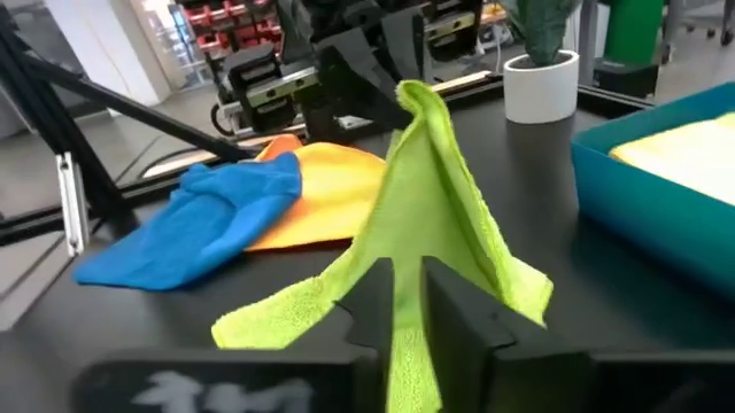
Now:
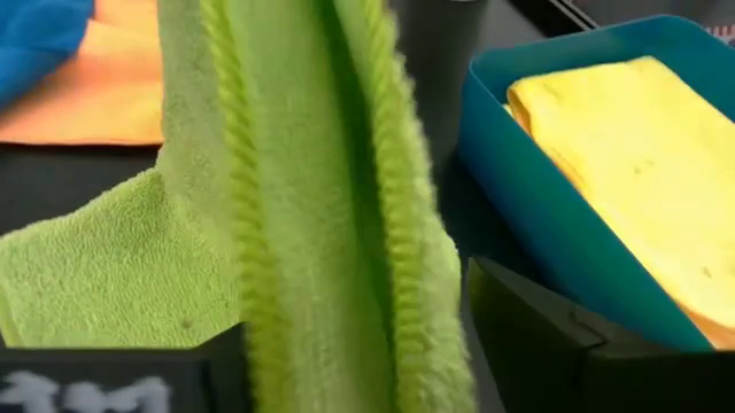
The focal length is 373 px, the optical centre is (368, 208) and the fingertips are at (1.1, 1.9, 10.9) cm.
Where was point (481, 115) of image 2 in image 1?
[592, 169]
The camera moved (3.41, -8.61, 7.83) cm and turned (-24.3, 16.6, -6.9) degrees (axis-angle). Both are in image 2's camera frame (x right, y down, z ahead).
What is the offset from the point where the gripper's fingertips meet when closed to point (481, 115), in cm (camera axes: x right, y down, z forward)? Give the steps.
In image 1: (592, 169)
Lens distortion: small
Corrected for the turn = (592, 169) rotated by (24.3, -16.6, 6.9) degrees = (493, 30)
Disparity in y = 30 - 115 = -85 px
Pixels from centre = 30 - 208 = -178 px
Depth = (focal length * move down - pixels from centre * move ahead) / disparity = (373 * (-8.61) - (-178) * 7.83) / (-85) = (-3211.53 - (-1393.74)) / (-85) = -1817.79 / (-85) = 21.4 cm
Right of the camera = (x - centre x) * depth / focal length = (481 - 368) * 21.4 / 373 = 6.5 cm
Down from the camera = (y - centre y) * depth / focal length = (115 - 208) * 21.4 / 373 = -5.3 cm
Offset = (right, down, depth) - fingertips = (6.5, -5.3, 21.4) - (1.1, 1.9, 10.9) = (5.4, -7.2, 10.5) cm
Between the fingers? no
